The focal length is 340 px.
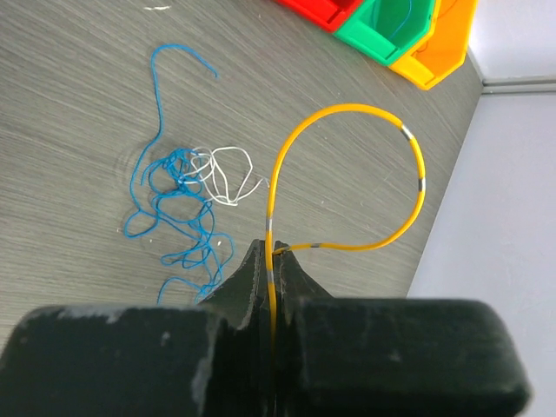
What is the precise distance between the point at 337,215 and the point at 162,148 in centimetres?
28.8

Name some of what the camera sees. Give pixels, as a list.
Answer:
- orange-yellow cable (356,106)
- blue cable (166,186)

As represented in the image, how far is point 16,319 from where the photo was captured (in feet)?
0.914

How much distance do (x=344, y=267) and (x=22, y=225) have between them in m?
0.439

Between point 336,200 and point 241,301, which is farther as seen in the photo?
point 336,200

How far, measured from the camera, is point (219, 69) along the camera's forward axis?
348 millimetres

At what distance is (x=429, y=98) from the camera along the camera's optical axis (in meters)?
0.626

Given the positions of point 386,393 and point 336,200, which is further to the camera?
point 336,200

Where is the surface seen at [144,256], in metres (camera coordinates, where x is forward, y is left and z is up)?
(0.339, 0.134, -0.046)

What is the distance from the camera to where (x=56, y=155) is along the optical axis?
0.895ft

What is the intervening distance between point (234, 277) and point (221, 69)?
30.2 centimetres

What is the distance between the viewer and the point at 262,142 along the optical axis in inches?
15.88

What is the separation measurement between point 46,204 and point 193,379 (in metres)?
0.306

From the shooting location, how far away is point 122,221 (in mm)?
318

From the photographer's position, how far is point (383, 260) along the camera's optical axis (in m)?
0.642

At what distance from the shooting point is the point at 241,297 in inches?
3.38

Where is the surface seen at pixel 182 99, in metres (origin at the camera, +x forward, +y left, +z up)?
(0.330, 0.093, 0.108)

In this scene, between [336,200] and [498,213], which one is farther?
[498,213]
